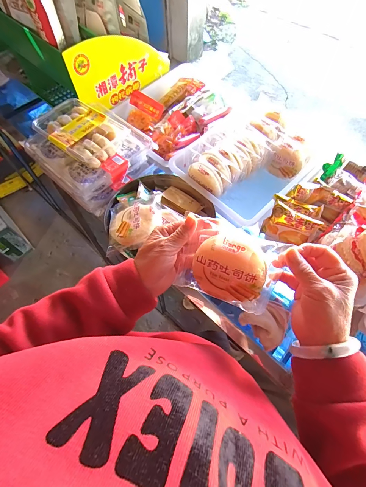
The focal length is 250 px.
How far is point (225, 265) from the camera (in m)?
0.31
